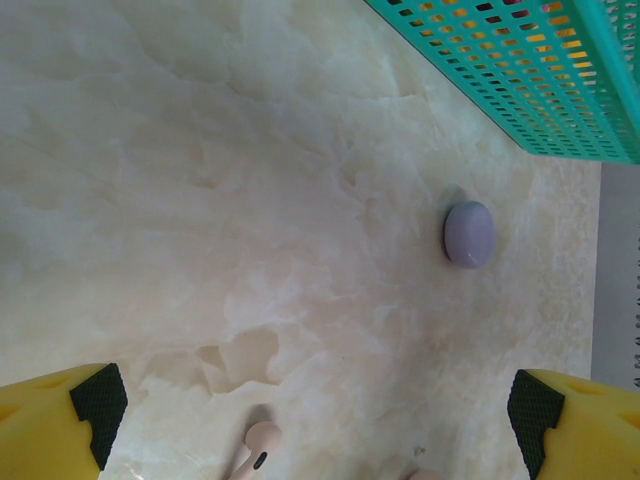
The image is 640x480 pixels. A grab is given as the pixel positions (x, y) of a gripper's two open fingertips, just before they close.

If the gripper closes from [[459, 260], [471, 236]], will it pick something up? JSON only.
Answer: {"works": false, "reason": "too_narrow"}

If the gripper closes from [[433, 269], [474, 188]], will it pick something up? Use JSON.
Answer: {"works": false, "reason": "blocked"}

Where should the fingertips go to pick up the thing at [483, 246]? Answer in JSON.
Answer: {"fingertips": [[459, 187], [460, 283]]}

